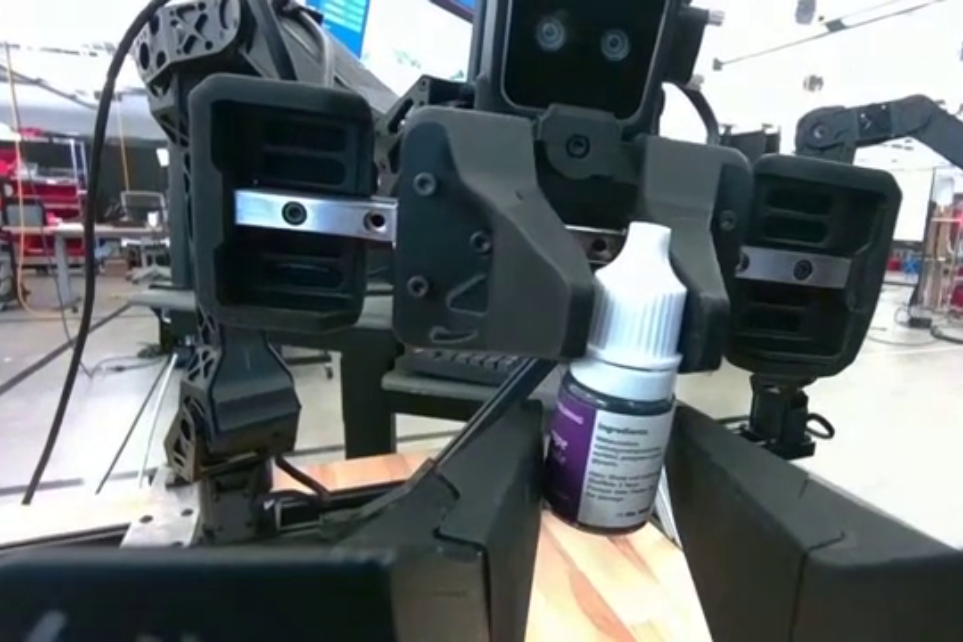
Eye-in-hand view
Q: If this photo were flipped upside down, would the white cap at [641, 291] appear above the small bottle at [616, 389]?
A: No
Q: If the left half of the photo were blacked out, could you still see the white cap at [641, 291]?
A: Yes
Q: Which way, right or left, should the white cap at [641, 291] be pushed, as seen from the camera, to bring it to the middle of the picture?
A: Left
